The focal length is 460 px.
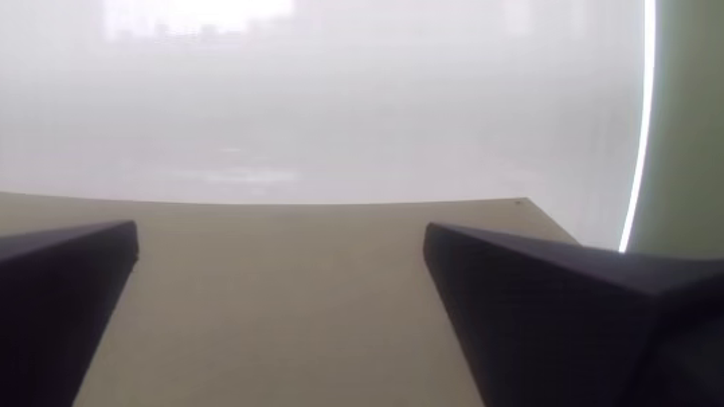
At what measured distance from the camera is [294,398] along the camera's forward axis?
0.876 ft

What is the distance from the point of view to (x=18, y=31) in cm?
55.5

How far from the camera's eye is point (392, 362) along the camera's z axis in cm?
30.4

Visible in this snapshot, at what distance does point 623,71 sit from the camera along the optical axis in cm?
67.4

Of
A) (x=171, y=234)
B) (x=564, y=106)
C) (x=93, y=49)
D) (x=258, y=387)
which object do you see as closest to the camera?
(x=258, y=387)

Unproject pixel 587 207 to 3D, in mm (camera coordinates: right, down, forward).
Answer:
(403, 23, 755)

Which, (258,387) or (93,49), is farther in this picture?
(93,49)

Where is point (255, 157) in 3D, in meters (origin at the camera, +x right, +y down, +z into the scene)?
(-0.156, -0.066, 0.666)

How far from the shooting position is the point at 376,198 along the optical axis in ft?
2.315

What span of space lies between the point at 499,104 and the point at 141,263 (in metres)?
0.537

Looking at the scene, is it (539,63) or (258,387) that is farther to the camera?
(539,63)

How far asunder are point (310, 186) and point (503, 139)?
304mm

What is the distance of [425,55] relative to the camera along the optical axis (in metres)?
0.635

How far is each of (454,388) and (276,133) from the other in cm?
47.7

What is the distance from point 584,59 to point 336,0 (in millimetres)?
410

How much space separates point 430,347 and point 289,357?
0.098m

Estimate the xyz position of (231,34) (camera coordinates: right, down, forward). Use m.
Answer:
(-0.181, -0.236, 0.598)

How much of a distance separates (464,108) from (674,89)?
16.97 inches

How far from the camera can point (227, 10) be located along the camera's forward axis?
1.919 feet

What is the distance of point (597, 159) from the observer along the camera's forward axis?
0.724m

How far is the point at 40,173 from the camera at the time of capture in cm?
64.7

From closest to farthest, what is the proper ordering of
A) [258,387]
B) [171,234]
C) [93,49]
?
1. [258,387]
2. [171,234]
3. [93,49]

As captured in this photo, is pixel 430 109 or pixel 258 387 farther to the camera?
pixel 430 109
